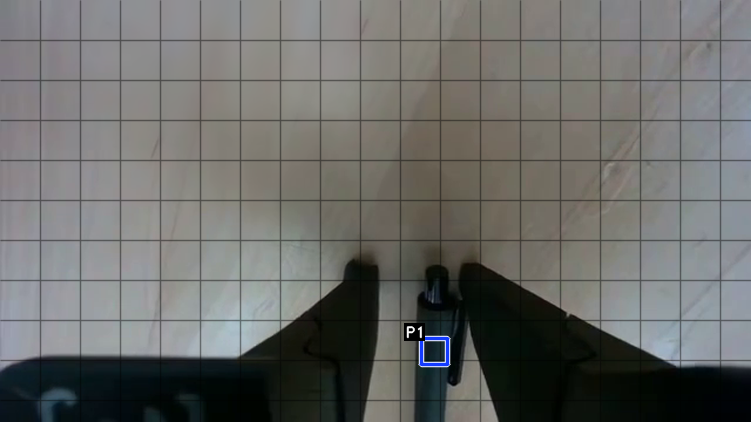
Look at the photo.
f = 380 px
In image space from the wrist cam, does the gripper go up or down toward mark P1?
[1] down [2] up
[1]
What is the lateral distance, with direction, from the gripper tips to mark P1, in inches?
right by 0.2 inches
